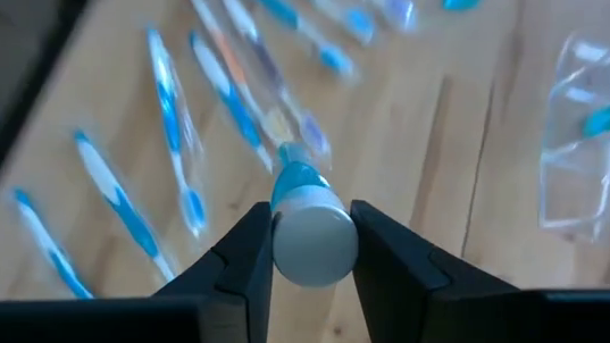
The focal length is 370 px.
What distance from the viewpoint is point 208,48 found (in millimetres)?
302

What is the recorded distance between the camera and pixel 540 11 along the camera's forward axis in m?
0.349

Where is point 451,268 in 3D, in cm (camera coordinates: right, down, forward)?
(2.7, 1.8, 7.0)

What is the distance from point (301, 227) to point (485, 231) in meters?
0.259

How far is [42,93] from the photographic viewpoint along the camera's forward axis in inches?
11.02

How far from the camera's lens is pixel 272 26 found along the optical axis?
314 mm

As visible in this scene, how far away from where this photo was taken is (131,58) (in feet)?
0.969

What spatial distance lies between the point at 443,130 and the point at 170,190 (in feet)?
0.740

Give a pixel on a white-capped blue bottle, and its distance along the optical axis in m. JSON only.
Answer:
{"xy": [310, 229], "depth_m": 0.086}

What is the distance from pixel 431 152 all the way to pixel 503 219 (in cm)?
7.7

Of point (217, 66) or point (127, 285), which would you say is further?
point (217, 66)

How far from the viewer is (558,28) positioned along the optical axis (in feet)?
1.138

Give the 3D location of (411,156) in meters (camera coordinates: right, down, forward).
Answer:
(0.086, -0.013, 0.306)

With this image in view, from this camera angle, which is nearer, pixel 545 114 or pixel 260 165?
pixel 260 165

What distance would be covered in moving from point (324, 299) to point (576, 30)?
1.094 ft

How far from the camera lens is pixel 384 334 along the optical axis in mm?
81

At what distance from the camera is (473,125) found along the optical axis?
317mm

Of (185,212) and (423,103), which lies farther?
(423,103)
